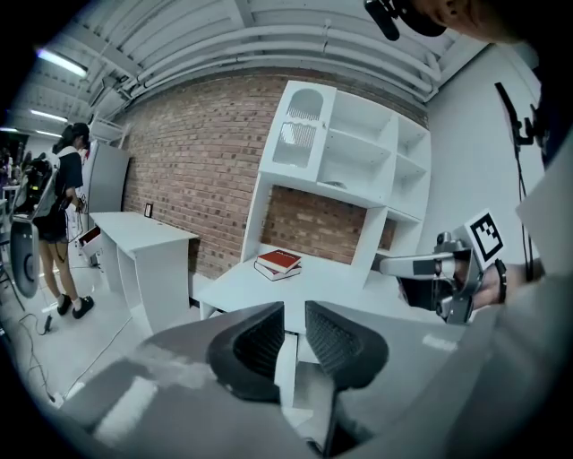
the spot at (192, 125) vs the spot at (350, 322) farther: The spot at (192, 125).
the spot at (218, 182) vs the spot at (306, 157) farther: The spot at (218, 182).
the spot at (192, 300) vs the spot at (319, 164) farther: The spot at (192, 300).
